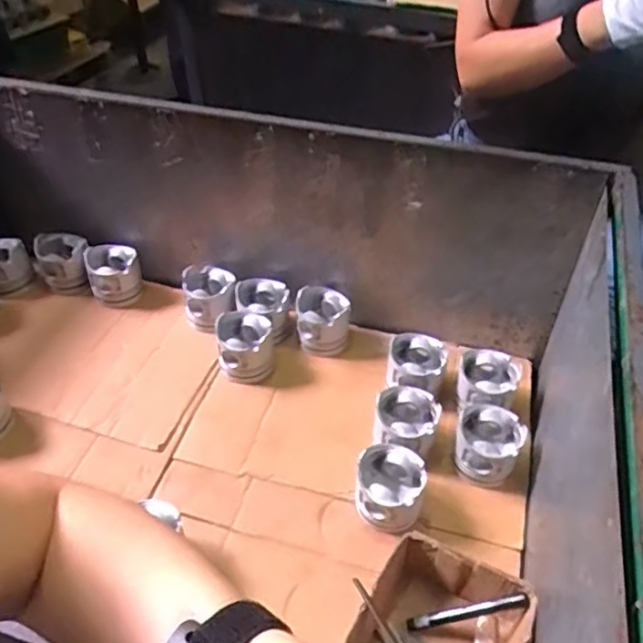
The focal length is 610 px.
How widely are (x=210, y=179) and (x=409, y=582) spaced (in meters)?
0.71

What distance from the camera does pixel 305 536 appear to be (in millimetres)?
850

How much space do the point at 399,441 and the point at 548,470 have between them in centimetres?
19.9

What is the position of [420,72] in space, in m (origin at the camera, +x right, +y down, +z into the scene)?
(0.214, -0.540, 1.316)

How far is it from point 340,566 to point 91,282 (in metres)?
0.66

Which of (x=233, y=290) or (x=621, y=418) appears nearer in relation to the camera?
(x=621, y=418)

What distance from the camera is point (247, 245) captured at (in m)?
1.07

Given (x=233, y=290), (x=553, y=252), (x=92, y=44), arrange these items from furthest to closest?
(x=92, y=44), (x=233, y=290), (x=553, y=252)

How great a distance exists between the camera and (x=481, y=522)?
2.850 feet

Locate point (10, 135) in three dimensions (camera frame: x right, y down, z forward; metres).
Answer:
(-0.518, -0.310, 1.012)

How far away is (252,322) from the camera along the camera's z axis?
1009 mm

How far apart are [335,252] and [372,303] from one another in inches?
4.68

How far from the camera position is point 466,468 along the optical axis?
86.1 cm

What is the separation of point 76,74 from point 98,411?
183.7cm

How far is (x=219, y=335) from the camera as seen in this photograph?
3.262ft

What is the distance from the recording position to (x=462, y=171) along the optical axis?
0.85 metres

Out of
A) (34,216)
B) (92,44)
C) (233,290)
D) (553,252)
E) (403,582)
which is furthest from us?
(92,44)

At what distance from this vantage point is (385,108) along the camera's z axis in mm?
1407

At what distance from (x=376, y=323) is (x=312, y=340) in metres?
0.13

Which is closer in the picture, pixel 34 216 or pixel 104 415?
pixel 104 415

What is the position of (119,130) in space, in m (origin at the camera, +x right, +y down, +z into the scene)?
(-0.328, -0.310, 0.987)

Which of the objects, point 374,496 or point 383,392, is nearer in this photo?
point 374,496

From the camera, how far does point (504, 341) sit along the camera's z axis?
1039 millimetres
